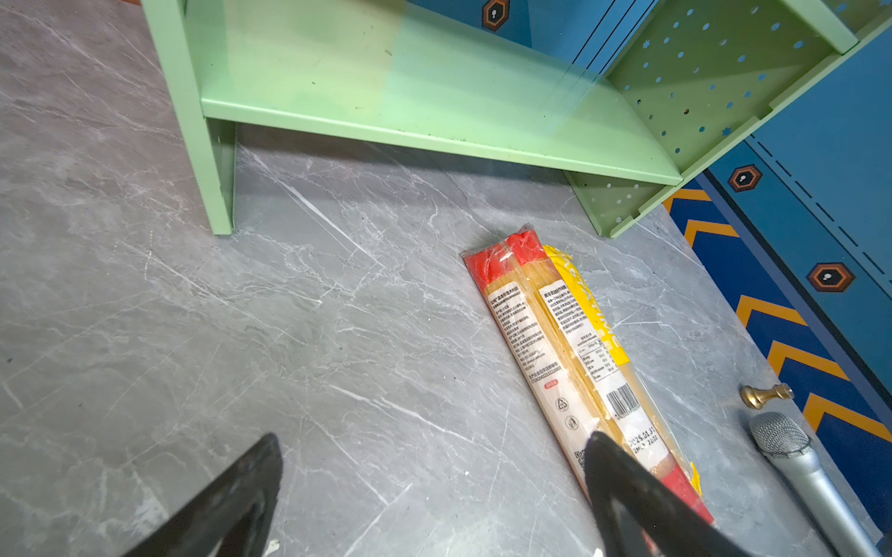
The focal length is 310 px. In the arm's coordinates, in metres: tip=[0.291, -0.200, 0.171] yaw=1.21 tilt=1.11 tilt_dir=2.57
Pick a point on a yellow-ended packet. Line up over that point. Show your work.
Yellow-ended packet: at (579, 314)
Going straight down, the gripper lands at: (340, 481)
Gap right in the picture ≈ 0.201 m
Gap up in the picture ≈ 0.131 m
Picture right, in the arm's axes = (cos(yaw), sin(yaw)) = (cos(1.21), sin(1.21)) = (0.353, 0.936)
Picture up, in the arm's axes = (-sin(yaw), cos(yaw)) = (-0.936, 0.353)
Move = gap right · picture right + gap up · picture up = 0.201 · (0.353, 0.936) + 0.131 · (-0.936, 0.353) = (-0.052, 0.234) m
New position = tip + move = (0.291, -0.200) + (-0.052, 0.234) = (0.239, 0.034) m
Length of the move = √((-0.052)² + 0.234²) = 0.240 m
Lined up to begin with (within 0.02 m)? 0.240 ≥ 0.02, so no
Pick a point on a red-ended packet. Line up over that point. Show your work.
Red-ended packet: at (526, 327)
Going straight down, the gripper lands at: (340, 481)
Gap right in the picture ≈ 0.154 m
Gap up in the picture ≈ 0.119 m
Picture right, in the arm's axes = (cos(yaw), sin(yaw)) = (cos(1.21), sin(1.21)) = (0.353, 0.936)
Picture up, in the arm's axes = (-sin(yaw), cos(yaw)) = (-0.936, 0.353)
Move = gap right · picture right + gap up · picture up = 0.154 · (0.353, 0.936) + 0.119 · (-0.936, 0.353) = (-0.057, 0.186) m
New position = tip + move = (0.291, -0.200) + (-0.057, 0.186) = (0.234, -0.014) m
Length of the move = √((-0.057)² + 0.186²) = 0.195 m
Lined up to begin with (within 0.02 m)? 0.195 ≥ 0.02, so no
